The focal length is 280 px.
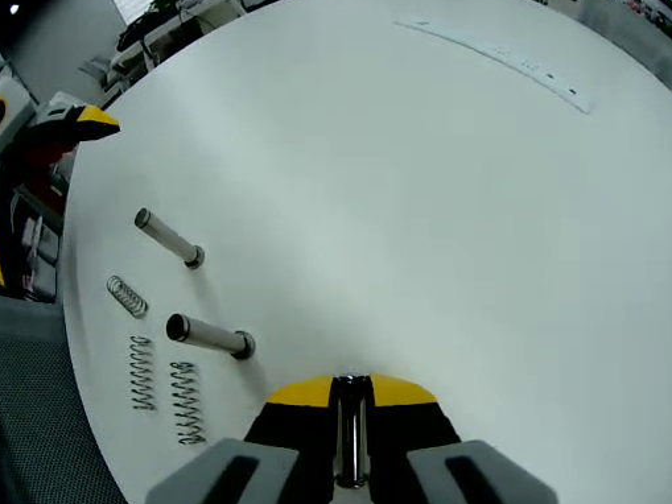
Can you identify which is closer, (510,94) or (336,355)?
(336,355)

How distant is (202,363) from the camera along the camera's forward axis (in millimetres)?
148

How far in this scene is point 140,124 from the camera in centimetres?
31.2

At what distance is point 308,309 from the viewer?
151 mm

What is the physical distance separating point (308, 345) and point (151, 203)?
0.662ft

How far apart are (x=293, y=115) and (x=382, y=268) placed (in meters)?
0.164

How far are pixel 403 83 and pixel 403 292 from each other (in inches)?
7.86

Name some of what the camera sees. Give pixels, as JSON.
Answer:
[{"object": "metal pin", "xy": [350, 426]}]

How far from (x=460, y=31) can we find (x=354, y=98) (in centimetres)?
24.2

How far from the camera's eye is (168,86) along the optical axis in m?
0.355

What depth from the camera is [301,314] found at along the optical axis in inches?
5.92

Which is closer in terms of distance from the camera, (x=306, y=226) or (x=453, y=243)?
(x=453, y=243)

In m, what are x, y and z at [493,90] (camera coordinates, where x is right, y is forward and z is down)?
(0.150, 0.204, -0.157)

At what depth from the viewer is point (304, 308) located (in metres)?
0.152

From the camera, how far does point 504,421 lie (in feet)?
0.341

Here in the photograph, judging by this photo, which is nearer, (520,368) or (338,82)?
(520,368)

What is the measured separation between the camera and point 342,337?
14.1cm

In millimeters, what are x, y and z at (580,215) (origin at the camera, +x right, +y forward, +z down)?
(171, 138, -25)
